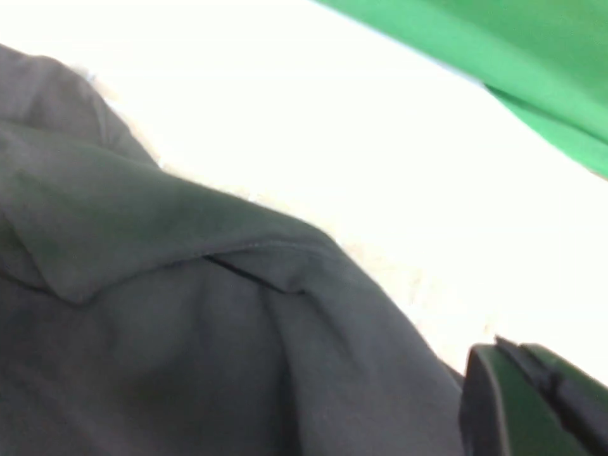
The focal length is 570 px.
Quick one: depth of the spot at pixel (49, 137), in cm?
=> 26.6
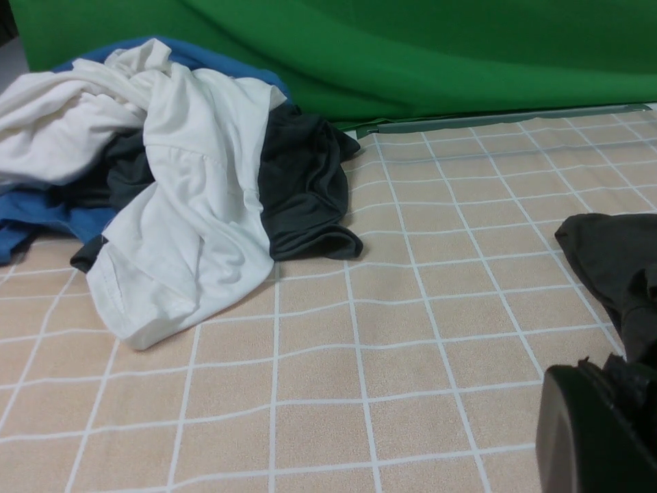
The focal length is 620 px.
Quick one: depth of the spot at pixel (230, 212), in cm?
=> 44.0
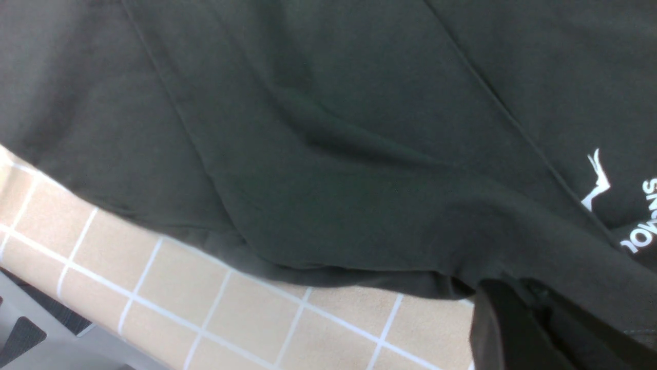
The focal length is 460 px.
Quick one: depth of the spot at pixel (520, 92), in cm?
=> 24.9
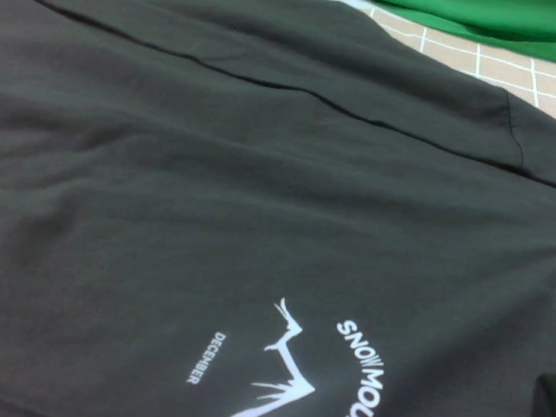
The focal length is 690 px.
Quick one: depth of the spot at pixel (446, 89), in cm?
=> 47.8
